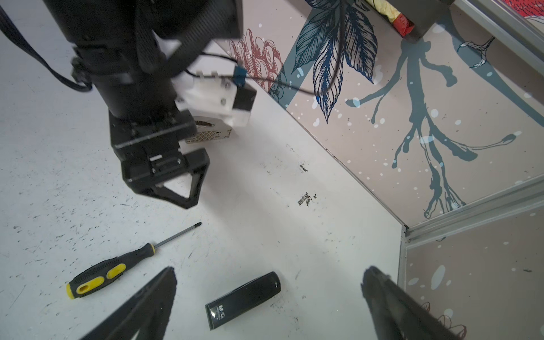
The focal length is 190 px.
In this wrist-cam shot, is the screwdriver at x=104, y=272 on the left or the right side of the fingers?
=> Left.
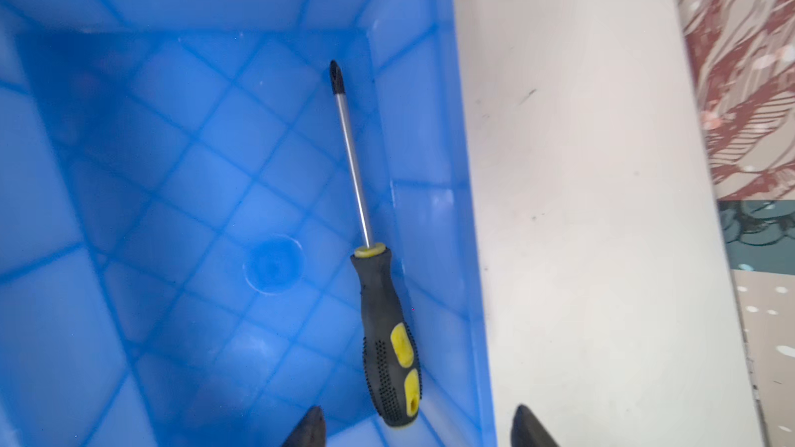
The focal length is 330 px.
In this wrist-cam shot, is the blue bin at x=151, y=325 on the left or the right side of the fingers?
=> Left.
